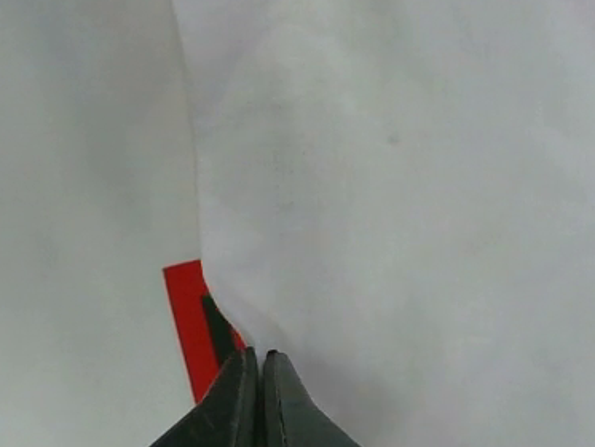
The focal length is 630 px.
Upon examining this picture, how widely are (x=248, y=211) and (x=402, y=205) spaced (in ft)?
0.134

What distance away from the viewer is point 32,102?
0.192 m

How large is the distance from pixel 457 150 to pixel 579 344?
0.060 metres

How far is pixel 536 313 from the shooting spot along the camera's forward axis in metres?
0.164

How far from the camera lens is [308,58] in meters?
0.175

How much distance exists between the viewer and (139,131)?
0.622 ft

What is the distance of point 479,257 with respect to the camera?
165 millimetres

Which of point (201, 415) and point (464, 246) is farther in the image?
point (464, 246)

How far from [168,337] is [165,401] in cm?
2.0

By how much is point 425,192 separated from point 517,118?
30 millimetres

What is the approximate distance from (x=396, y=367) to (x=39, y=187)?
4.73 inches

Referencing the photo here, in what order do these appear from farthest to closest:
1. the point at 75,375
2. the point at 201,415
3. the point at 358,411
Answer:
1. the point at 75,375
2. the point at 358,411
3. the point at 201,415

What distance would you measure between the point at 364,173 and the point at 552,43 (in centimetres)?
5.7

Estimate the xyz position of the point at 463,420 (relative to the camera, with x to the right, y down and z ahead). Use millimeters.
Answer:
(43, 52, 162)

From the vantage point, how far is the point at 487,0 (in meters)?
0.170

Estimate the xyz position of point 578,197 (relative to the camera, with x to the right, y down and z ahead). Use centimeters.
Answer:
(7.2, -0.6, 16.6)

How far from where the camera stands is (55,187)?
0.192m

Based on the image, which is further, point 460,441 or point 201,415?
point 460,441

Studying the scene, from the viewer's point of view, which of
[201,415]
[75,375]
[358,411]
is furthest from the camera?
[75,375]

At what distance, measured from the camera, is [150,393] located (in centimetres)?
19.0

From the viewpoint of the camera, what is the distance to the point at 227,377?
12.1 centimetres

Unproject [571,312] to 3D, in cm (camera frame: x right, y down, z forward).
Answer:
(7.1, 2.3, 16.5)
